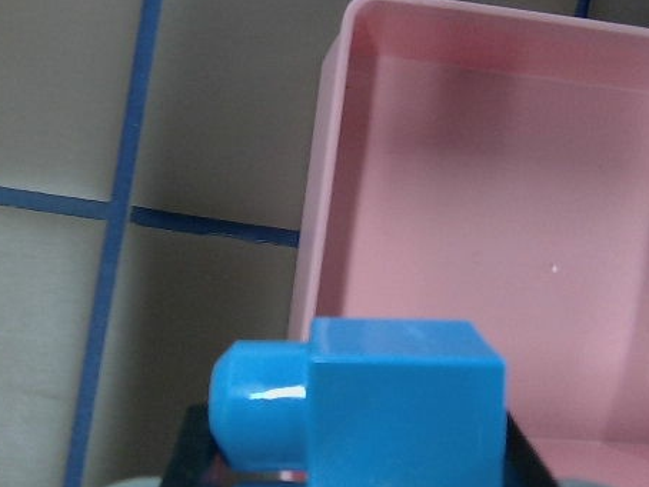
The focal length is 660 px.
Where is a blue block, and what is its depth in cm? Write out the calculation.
Pixel: (383, 407)
Opposite edges: (212, 427), (505, 427)
Size in pixels = 505 − 212 = 293 px
Physical size ≈ 5.8 cm
Depth = focal length × physical size ÷ size in pixels = 660 × 5.8 ÷ 293 = 13.1 cm
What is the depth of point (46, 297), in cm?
36.6
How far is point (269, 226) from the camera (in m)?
0.377
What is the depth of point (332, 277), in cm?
38.2
